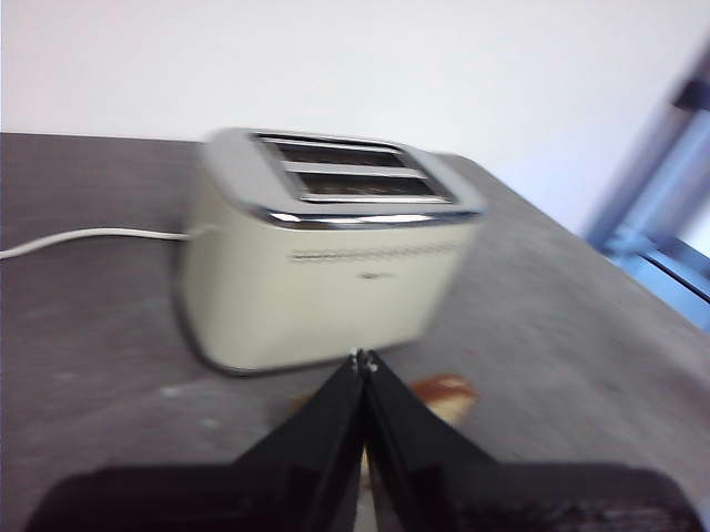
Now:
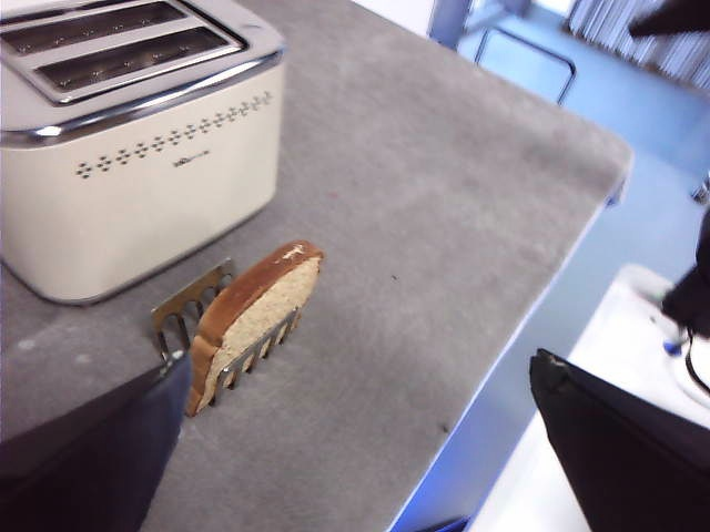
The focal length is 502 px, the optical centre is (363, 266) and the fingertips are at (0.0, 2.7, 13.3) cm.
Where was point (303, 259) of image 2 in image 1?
[460, 395]
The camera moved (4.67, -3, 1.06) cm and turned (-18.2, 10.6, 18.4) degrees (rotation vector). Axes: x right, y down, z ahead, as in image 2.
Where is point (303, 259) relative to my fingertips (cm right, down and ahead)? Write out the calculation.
Same point in image 1: (460, 395)
Lens distortion: small
Corrected for the turn = (460, 395) rotated by (18.2, -10.6, -18.4) degrees = (375, 213)
Shift in x = 375 − 303 = 72 px
Pixels from centre = 375 − 363 = 12 px
Depth = (focal length × move right − pixels from centre × move ahead) ÷ shift = (502 × 4.67 − 12 × 1.06) ÷ 72 = (2344.34 − 12.72) ÷ 72 = 2331.62 ÷ 72 = 32.4 cm
Right of the camera = (x − centre x) × depth ÷ focal length = (303 − 363) × 32.4 ÷ 502 = -3.9 cm
Down from the camera = (y − centre y) × depth ÷ focal length = (259 − 266) × 32.4 ÷ 502 = -0.5 cm
Offset = (right, down, depth) − fingertips = (-3.9, -0.5, 32.4) − (0.0, 2.7, 13.3) = (-3.9, -3.2, 19.1) cm
Between the fingers? no
